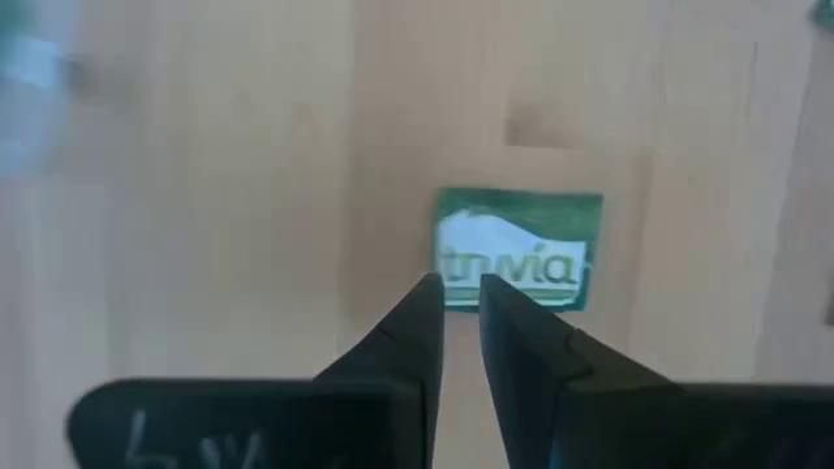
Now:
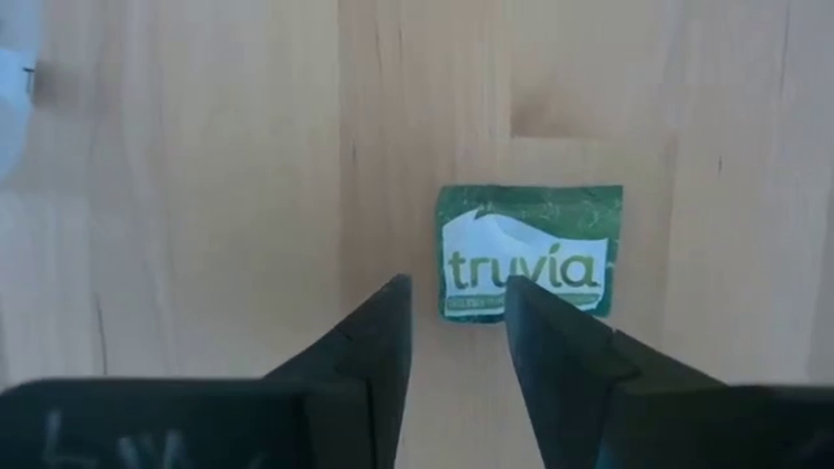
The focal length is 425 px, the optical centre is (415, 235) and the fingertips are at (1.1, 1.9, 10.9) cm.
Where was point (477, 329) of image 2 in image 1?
[466, 318]
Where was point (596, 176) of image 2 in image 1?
[579, 184]
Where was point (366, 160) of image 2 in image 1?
[372, 161]
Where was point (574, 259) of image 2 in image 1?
[555, 259]
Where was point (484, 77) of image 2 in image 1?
[483, 89]
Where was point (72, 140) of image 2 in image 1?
[104, 129]
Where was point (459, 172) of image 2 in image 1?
[457, 175]
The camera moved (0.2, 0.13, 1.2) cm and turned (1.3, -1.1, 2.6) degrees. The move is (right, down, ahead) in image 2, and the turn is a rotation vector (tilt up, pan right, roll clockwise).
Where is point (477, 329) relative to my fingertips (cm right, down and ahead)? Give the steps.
Same point in image 1: (466, 318)
Lens distortion: small
Without the rotation = (466, 318) rotated by (-1.3, 1.1, -2.6) degrees = (479, 326)
Disparity in y = 326 − 329 = -3 px, too small to triangulate
Estimated depth ≈ 11.7 cm
Right of the camera = (x − centre x) × depth / focal length = (477 − 415) × 11.7 / 425 = 1.7 cm
Down from the camera = (y − centre y) × depth / focal length = (329 − 235) × 11.7 / 425 = 2.6 cm
Offset = (right, down, depth) − fingertips = (1.7, 2.6, 11.7) − (1.1, 1.9, 10.9) = (0.6, 0.7, 0.8) cm
Between the fingers? yes
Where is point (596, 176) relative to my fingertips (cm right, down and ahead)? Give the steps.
Same point in image 1: (579, 184)
Lens distortion: small
Without the rotation = (579, 184) rotated by (-1.3, 1.1, -2.6) degrees = (586, 186)
Disparity in x = 586 − 596 = -10 px
Pixels from centre = 586 − 415 = 171 px
Depth = (focal length × move right − pixels from centre × move ahead) / disparity = (425 × 0.2 − 171 × 1.2) / (-10) = (85 − 205.2) / (-10) = -120.2 / (-10) = 12.0 cm
Right of the camera = (x − centre x) × depth / focal length = (596 − 415) × 12.0 / 425 = 5.1 cm
Down from the camera = (y − centre y) × depth / focal length = (176 − 235) × 12.0 / 425 = -1.7 cm
Offset = (right, down, depth) − fingertips = (5.1, -1.7, 12.0) − (1.1, 1.9, 10.9) = (4.0, -3.6, 1.1) cm
Between the fingers? no
